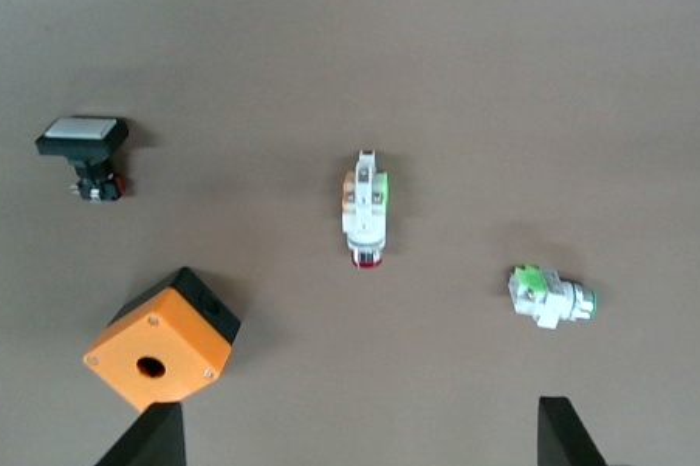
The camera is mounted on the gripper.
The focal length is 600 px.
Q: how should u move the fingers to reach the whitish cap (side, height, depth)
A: 8.4 inches to the left, 3.2 inches up and 10.1 inches forward in the hand's frame.
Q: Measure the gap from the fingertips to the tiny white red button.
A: Looks like 10.1 inches.
